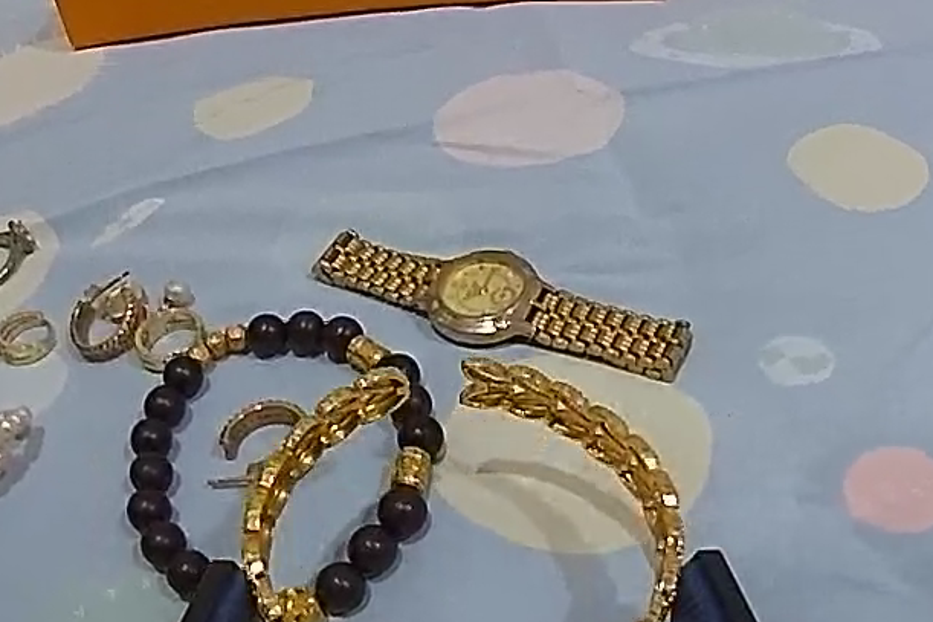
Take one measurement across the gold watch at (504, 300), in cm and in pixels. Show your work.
Actual span ~ 8.0 cm
Opposite edges: (314, 267), (691, 334)
Apparent span = sqrt((691 - 314)**2 + (334 - 267)**2) = 383 px
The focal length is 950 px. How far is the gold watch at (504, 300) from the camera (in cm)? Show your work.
Depth = focal length * actual span / apparent span = 950 * 8.0 / 383 = 19.8 cm
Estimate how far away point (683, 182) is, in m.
0.213
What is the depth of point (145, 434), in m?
0.170
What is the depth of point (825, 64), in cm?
24.5
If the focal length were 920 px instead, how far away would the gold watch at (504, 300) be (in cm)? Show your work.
Depth = focal length * actual span / apparent span = 920 * 8.0 / 383 = 19.2 cm
